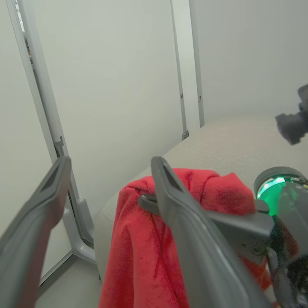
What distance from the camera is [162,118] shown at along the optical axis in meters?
1.296

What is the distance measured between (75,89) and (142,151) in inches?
20.49

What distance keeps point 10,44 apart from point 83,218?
646 mm

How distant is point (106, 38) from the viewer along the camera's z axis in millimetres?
828

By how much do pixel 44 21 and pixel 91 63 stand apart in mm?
221

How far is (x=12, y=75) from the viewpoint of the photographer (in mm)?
530

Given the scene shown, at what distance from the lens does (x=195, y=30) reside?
44.48 inches

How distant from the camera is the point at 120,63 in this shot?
3.000ft

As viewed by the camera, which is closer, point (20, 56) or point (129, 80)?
point (20, 56)

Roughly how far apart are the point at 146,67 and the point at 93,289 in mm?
1016

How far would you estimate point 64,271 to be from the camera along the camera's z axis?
2.520 ft

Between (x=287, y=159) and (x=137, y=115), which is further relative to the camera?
(x=137, y=115)

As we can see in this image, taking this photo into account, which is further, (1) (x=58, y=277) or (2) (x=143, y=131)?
(2) (x=143, y=131)

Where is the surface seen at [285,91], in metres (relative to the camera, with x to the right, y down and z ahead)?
(0.583, -0.283, 1.027)

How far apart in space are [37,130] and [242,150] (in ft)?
2.093

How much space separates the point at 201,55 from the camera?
44.85 inches

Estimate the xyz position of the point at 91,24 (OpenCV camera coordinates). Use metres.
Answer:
(-0.235, -0.497, 0.751)

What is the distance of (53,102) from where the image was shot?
0.651 meters

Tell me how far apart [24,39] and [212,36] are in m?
0.905

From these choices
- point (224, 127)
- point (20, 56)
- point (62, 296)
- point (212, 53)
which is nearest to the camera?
point (20, 56)

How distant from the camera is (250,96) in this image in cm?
112.3

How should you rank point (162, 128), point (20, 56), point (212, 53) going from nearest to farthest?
point (20, 56)
point (212, 53)
point (162, 128)

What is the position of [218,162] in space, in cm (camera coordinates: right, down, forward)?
(17.8, 2.4, 63.0)
